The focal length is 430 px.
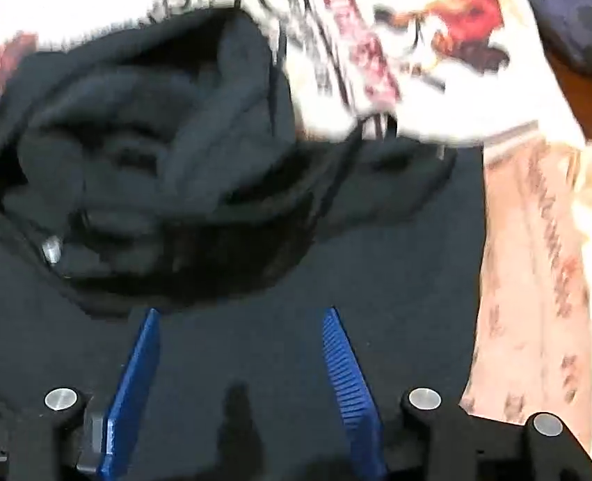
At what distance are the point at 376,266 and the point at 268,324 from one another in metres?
0.063

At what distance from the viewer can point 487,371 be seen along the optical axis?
18.1cm

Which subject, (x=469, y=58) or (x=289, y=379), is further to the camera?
(x=469, y=58)

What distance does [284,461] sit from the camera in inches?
7.04

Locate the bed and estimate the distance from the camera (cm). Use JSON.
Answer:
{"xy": [550, 239], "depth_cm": 21.6}

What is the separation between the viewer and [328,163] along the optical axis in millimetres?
228

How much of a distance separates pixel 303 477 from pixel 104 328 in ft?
0.443

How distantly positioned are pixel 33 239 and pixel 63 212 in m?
0.032

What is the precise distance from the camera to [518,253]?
0.716 ft

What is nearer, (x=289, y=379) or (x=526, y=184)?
(x=289, y=379)

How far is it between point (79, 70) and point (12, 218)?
9.3 centimetres

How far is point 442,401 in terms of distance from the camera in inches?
3.13

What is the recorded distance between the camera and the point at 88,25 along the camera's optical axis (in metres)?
0.428

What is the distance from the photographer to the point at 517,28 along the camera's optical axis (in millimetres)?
407

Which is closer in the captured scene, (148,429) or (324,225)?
(148,429)

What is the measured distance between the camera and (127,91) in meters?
0.202

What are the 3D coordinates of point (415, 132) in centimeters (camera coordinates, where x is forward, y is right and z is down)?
(31.7, 9.4, -8.1)

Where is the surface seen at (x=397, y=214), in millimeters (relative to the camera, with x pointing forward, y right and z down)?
(232, 56, -14)
